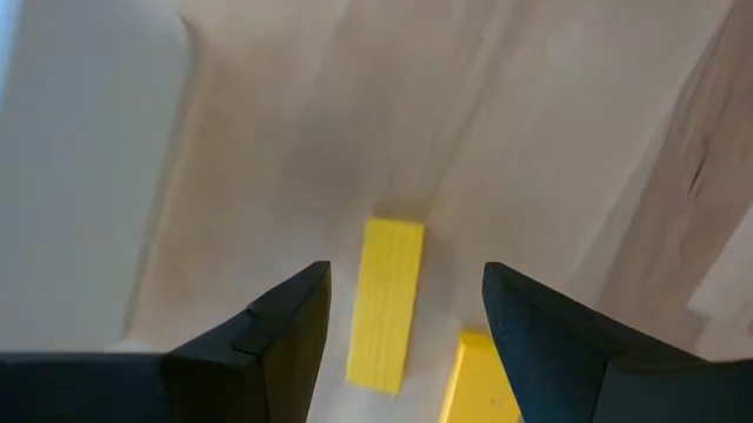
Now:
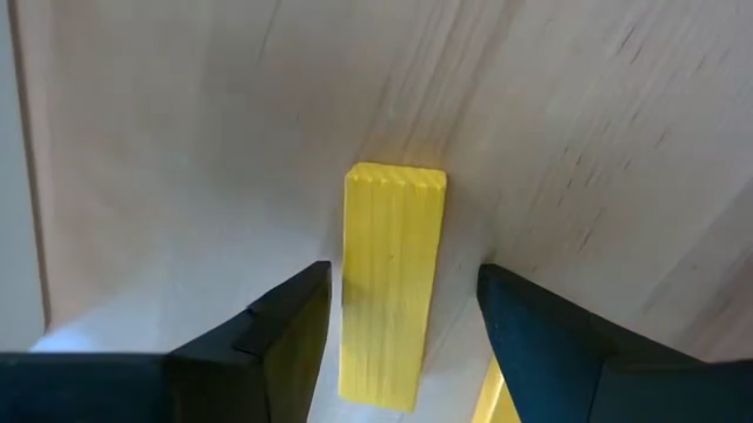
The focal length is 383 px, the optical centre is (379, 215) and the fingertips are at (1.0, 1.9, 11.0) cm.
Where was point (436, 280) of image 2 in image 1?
[416, 299]
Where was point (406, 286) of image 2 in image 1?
[397, 302]
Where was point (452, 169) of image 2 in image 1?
[428, 223]
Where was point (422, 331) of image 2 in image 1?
[406, 337]
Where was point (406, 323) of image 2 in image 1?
[397, 324]
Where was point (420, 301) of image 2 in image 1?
[406, 313]
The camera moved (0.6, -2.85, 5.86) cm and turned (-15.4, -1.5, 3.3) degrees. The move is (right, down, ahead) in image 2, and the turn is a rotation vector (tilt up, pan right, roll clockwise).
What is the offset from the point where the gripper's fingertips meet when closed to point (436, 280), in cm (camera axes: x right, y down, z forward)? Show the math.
In image 1: (416, 299)
Lens distortion: small
With the camera's turn undone = (416, 299) rotated by (15.4, 1.5, -3.3) degrees = (427, 192)
Parallax in y = 192 − 280 = -88 px
Pixels from centre = 192 − 215 = -23 px
Depth = (focal length × move down − pixels from centre × move ahead) / parallax = (383 × (-2.85) − (-23) × 5.86) / (-88) = (-1091.55 − (-134.78)) / (-88) = -956.77 / (-88) = 10.9 cm
Right of the camera = (x − centre x) × depth / focal length = (436 − 379) × 10.9 / 383 = 1.6 cm
Down from the camera = (y − centre y) × depth / focal length = (280 − 215) × 10.9 / 383 = 1.8 cm
Offset = (right, down, depth) − fingertips = (1.6, 1.8, 10.9) − (1.0, 1.9, 11.0) = (0.6, -0.1, -0.1) cm
If I closed now, would that point be between the fingertips? yes
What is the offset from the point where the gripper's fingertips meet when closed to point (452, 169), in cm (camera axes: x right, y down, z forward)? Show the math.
In image 1: (428, 223)
Lens distortion: small
With the camera's turn undone = (428, 223) rotated by (15.4, 1.5, -3.3) degrees = (437, 115)
Parallax in y = 115 − 169 = -54 px
Pixels from centre = 115 − 215 = -100 px
Depth = (focal length × move down − pixels from centre × move ahead) / parallax = (383 × (-2.85) − (-100) × 5.86) / (-54) = (-1091.55 − (-586)) / (-54) = -505.55 / (-54) = 9.4 cm
Right of the camera = (x − centre x) × depth / focal length = (452 − 379) × 9.4 / 383 = 1.8 cm
Down from the camera = (y − centre y) × depth / focal length = (169 − 215) × 9.4 / 383 = -1.1 cm
Offset = (right, down, depth) − fingertips = (1.8, -1.1, 9.4) − (1.0, 1.9, 11.0) = (0.8, -3.0, -1.6) cm
If I closed now, would that point be between the fingertips? no
